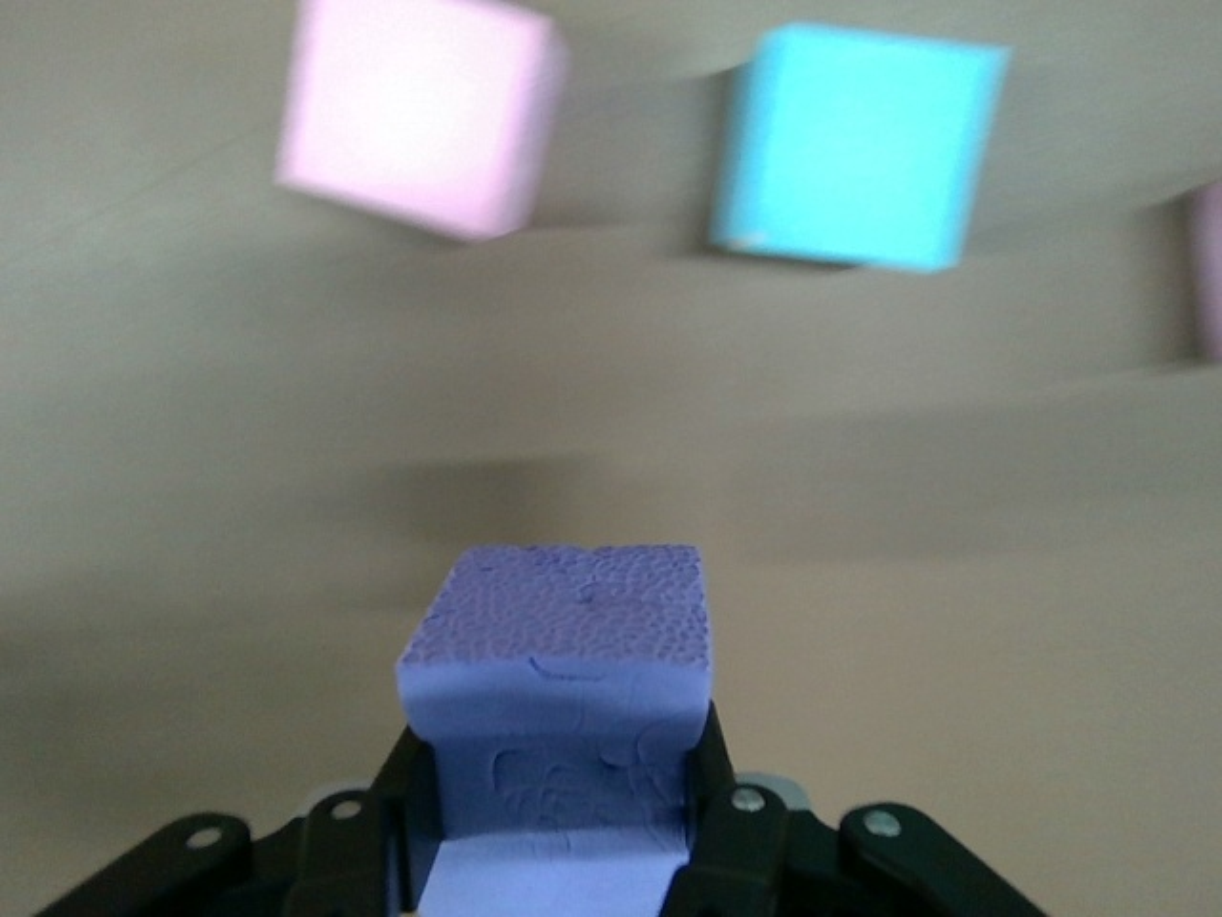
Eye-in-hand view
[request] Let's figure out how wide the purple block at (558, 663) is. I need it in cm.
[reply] ~5.5 cm
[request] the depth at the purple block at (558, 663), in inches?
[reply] ~5.1 in
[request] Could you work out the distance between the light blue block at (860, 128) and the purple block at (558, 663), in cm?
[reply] ~16.6 cm
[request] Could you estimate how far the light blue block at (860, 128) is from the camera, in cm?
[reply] ~20.3 cm
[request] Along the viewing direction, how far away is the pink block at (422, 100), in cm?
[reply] ~20.5 cm
